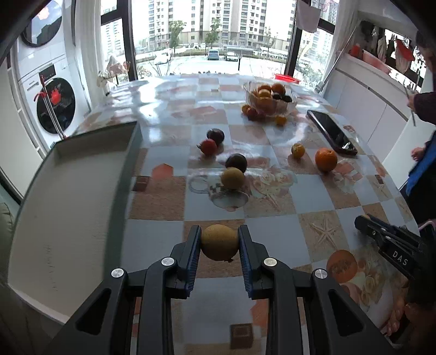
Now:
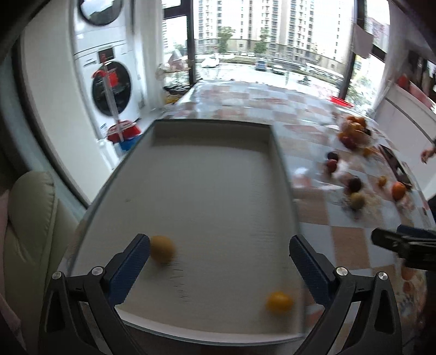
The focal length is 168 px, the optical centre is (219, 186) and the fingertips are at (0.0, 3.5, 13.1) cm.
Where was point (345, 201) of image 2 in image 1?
[219, 186]
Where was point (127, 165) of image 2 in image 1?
[34, 189]
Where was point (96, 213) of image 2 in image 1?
[15, 233]
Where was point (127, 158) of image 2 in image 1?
[32, 184]
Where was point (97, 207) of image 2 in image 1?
[15, 228]
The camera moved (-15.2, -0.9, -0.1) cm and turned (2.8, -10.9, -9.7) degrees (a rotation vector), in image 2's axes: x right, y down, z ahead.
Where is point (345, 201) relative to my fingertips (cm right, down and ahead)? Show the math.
In image 1: (219, 186)
Lens distortion: too large to triangulate
Depth ≈ 20.1 cm
Right of the camera ≈ 19.1 cm
Down from the camera ≈ 2.2 cm
From the fingertips = (right, down, depth) - fingertips = (19.1, 2.2, 20.1) - (0.0, 3.5, 13.1) = (19.1, -1.3, 7.0) cm
Is that point where the fingertips would close? no
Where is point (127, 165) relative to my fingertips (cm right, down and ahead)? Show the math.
In image 1: (34, 189)
Lens distortion: too large to triangulate
Depth ≈ 21.4 cm
Right of the camera ≈ -13.1 cm
Down from the camera ≈ -3.1 cm
From the fingertips = (right, down, depth) - fingertips = (-13.1, -3.1, 21.4) - (0.0, 3.5, 13.1) = (-13.1, -6.6, 8.3) cm
Is that point where the fingertips would close? no
